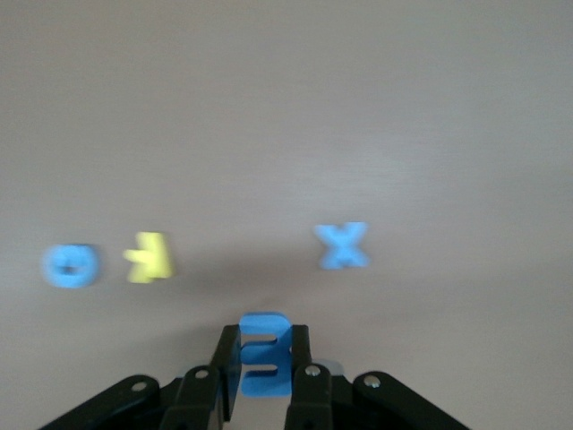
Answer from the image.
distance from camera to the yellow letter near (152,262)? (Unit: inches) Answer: approx. 9.5 inches
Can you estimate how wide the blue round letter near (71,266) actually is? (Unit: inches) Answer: approx. 1.6 inches
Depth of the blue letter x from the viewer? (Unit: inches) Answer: approx. 9.3 inches
